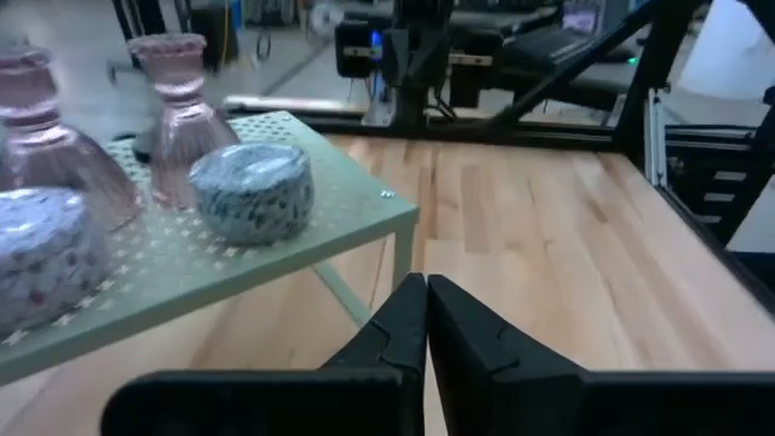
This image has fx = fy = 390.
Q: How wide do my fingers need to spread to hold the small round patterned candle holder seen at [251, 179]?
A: I'd estimate 2.3 inches.
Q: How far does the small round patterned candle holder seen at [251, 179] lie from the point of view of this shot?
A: 7.7 inches.
